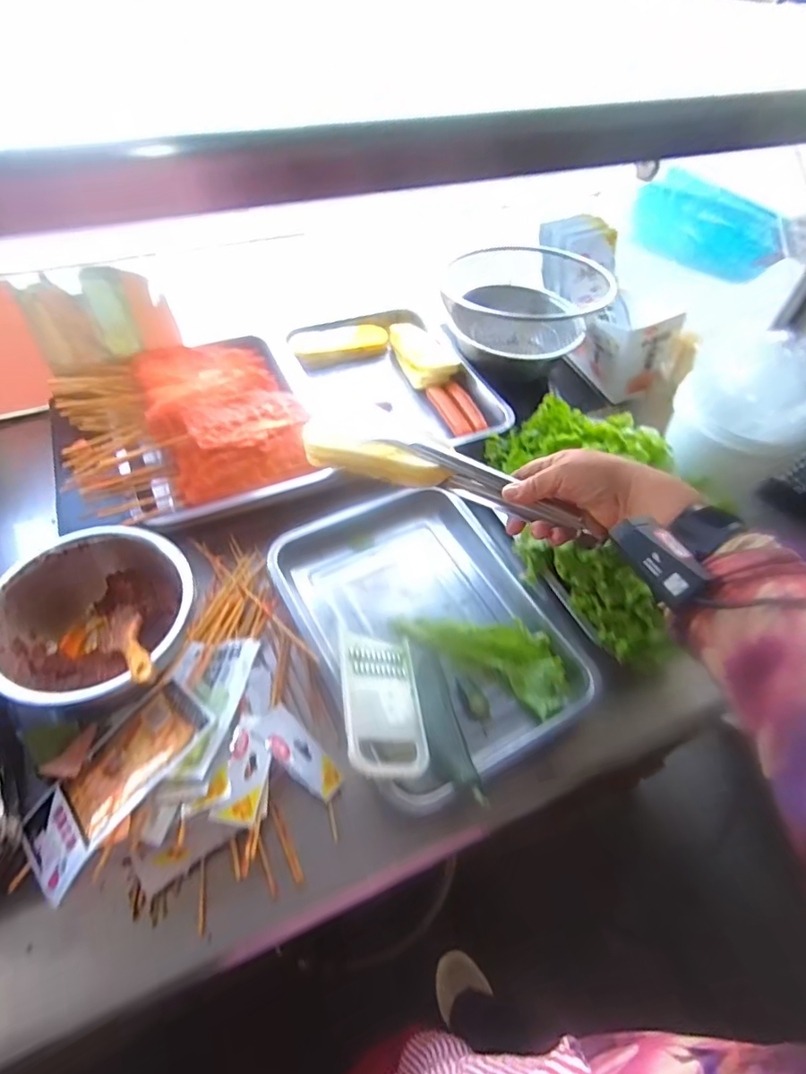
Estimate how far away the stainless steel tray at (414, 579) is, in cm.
64.1
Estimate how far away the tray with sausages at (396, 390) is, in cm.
86.2
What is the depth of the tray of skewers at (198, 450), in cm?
74.1
